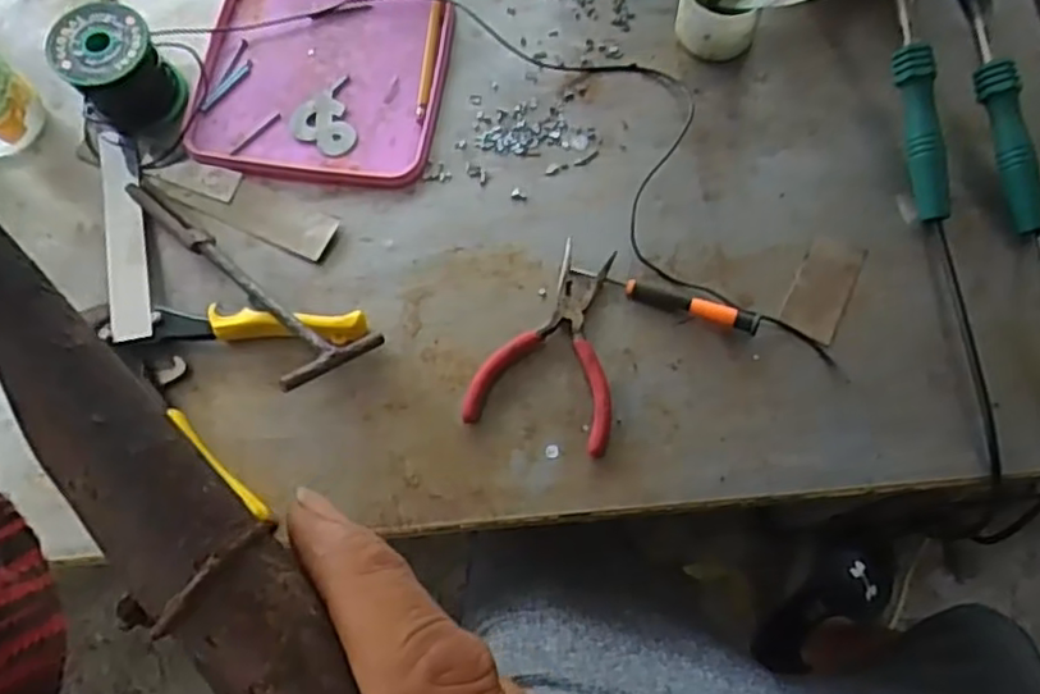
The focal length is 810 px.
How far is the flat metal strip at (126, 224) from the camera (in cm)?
58.5
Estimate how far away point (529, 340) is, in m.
0.55
